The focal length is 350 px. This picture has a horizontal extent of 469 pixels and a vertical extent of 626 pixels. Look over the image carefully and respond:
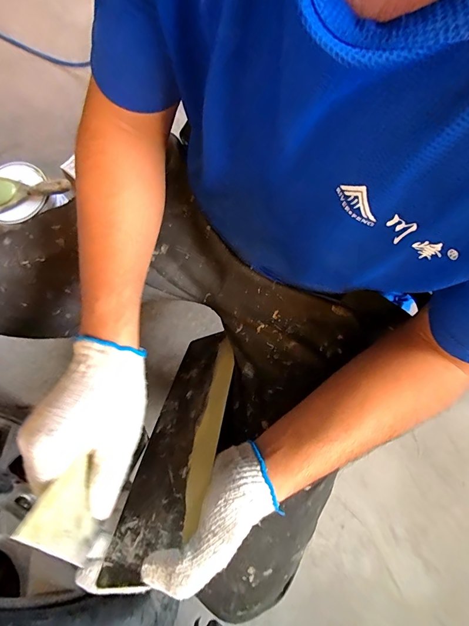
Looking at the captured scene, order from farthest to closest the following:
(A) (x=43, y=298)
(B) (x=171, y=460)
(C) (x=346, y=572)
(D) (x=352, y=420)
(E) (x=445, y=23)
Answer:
(C) (x=346, y=572) → (A) (x=43, y=298) → (B) (x=171, y=460) → (D) (x=352, y=420) → (E) (x=445, y=23)

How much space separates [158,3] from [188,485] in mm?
353

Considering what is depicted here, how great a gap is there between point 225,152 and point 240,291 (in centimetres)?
17.5

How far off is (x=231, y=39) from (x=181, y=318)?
65.4 centimetres

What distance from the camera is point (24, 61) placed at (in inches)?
36.08

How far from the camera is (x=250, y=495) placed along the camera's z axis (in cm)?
26.7

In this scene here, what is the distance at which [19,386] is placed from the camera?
0.79 meters

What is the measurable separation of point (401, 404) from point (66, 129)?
1.06m

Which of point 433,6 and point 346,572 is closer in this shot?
point 433,6

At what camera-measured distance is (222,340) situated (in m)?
0.48

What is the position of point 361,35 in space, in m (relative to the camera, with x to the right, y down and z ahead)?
(0.058, -0.127, 0.160)

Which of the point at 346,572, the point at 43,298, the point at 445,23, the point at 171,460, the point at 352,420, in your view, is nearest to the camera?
the point at 445,23

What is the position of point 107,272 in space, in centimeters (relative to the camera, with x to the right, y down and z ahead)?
(-10.4, -3.3, 28.7)

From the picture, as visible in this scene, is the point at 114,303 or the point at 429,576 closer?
the point at 114,303

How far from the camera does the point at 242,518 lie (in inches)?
10.08

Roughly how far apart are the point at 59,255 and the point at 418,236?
0.36 m

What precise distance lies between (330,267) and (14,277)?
33.6 centimetres

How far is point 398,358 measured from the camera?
31.9 centimetres

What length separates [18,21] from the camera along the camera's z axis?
102.7 centimetres

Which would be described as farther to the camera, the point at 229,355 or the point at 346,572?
the point at 346,572

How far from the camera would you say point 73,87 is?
964 mm

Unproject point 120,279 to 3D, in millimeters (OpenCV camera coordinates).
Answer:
(-94, -27, 289)

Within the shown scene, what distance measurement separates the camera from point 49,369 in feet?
2.62
